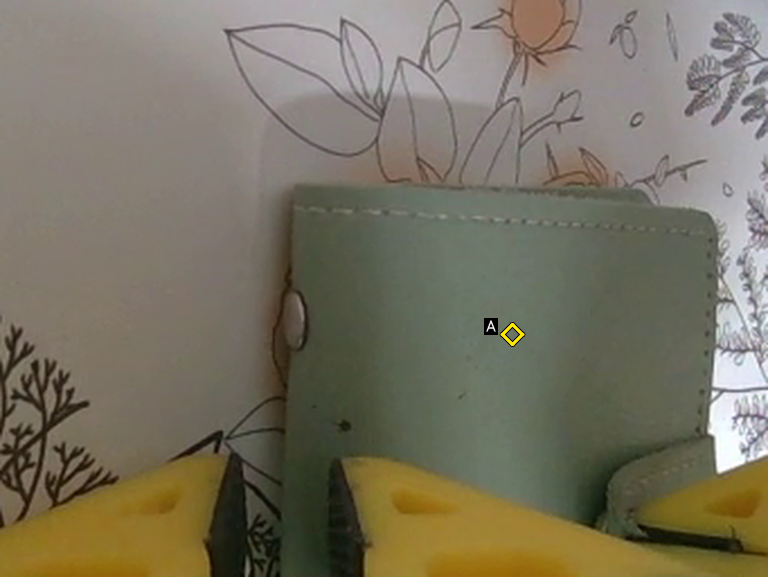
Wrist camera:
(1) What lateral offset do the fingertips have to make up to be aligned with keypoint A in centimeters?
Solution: Right 2.8 cm
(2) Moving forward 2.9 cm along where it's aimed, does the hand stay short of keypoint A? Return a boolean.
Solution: False
